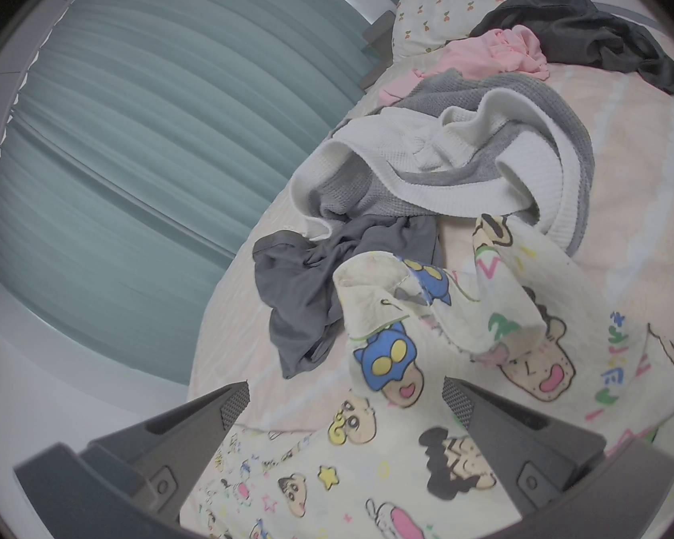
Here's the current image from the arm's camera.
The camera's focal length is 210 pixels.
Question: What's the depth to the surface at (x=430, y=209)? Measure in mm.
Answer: 132 millimetres

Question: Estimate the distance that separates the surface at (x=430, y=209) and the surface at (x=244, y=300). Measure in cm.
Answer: 52.1 centimetres

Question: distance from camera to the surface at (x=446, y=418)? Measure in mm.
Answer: 89 millimetres

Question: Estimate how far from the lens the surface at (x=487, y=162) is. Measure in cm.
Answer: 11.4 centimetres

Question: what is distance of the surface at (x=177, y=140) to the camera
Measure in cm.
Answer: 83.9 centimetres

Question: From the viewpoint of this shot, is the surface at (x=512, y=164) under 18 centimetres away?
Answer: yes

